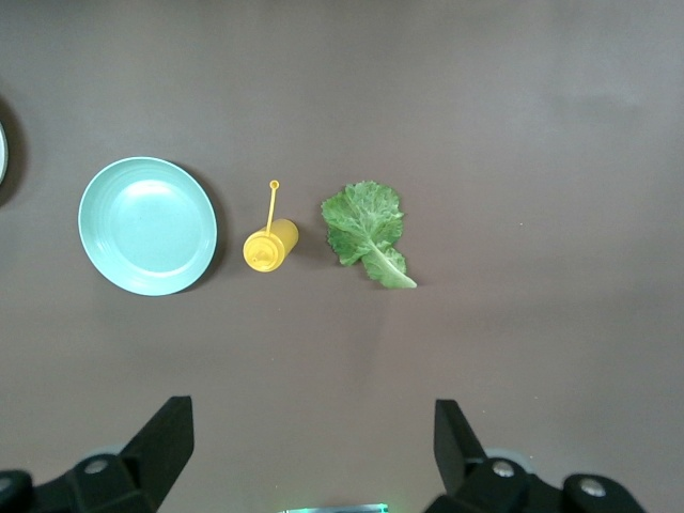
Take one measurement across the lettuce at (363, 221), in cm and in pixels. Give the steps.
Actual size ≈ 14.1 cm
Edges: (357, 183), (374, 280)
Apparent size = √((374 − 357)² + (280 − 183)²) = 98 px
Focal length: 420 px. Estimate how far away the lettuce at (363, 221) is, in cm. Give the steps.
Depth = focal length × actual size ÷ apparent size = 420 × 14.1 ÷ 98 = 60.4 cm
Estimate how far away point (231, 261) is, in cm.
62.1
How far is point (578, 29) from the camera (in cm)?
55.4
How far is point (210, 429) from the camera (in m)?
0.676
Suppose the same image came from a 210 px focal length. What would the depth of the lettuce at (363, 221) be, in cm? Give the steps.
Depth = focal length × actual size ÷ apparent size = 210 × 14.1 ÷ 98 = 30.2 cm
